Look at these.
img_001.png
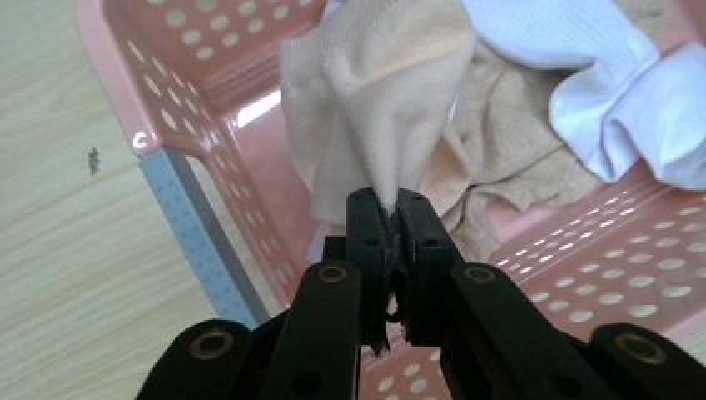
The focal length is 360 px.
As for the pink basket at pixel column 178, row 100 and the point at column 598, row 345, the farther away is the pink basket at pixel column 178, row 100.
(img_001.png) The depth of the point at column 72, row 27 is 21cm.
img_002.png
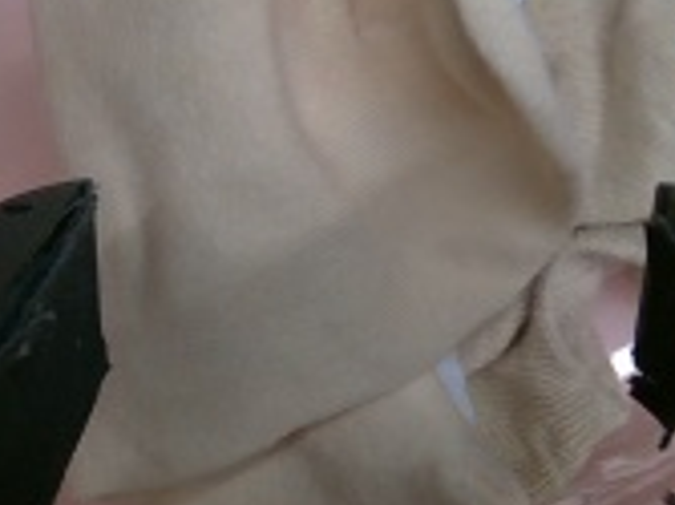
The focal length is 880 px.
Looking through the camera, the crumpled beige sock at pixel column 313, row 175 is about 11cm away.
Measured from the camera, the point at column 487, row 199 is 12cm away.
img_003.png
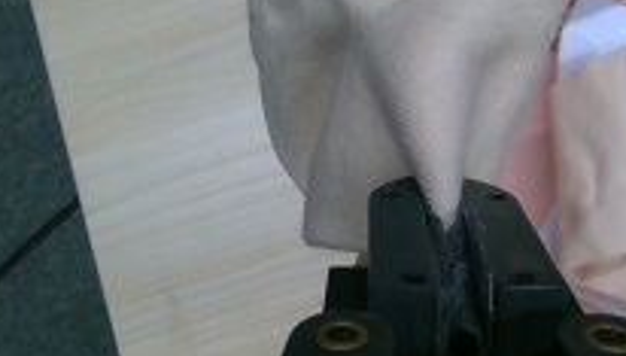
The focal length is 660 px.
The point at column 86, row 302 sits 97cm from the camera.
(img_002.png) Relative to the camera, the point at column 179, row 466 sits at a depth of 12cm.
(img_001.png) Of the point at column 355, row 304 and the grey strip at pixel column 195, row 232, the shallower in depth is the point at column 355, row 304.
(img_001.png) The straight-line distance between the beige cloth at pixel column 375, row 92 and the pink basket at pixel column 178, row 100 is 10cm.
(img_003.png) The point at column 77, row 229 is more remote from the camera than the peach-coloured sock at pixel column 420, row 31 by 89cm.
